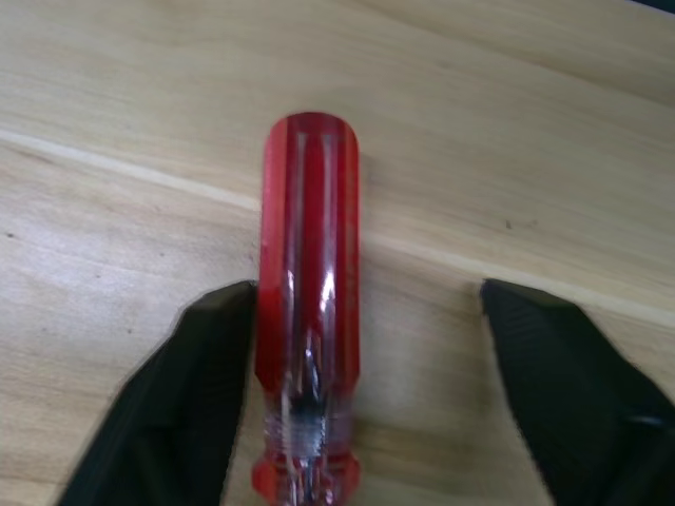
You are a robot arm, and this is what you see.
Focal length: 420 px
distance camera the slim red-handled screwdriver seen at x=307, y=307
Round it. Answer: 0.09 m.
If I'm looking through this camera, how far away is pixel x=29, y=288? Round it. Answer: 0.10 m.
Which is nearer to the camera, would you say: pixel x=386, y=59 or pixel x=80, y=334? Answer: Pixel x=80, y=334.
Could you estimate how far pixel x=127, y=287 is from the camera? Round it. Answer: 0.10 m.
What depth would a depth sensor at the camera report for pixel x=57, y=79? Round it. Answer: 0.11 m.
